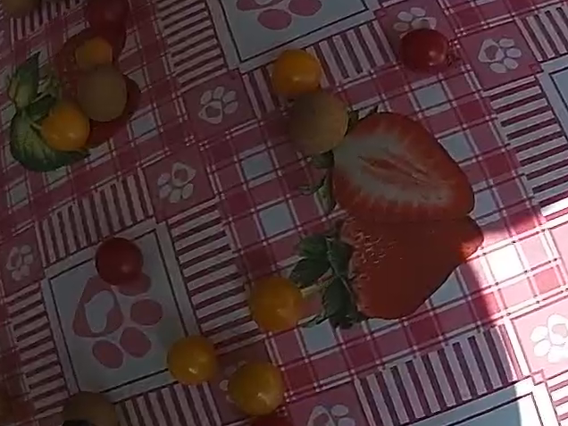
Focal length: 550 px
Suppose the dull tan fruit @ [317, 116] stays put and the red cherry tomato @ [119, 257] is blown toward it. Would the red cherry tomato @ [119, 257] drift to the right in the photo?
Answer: Yes
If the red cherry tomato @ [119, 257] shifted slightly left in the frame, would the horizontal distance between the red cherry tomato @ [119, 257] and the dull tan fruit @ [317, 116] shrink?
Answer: No
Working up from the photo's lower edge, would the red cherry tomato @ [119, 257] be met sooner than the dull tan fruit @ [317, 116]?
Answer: Yes
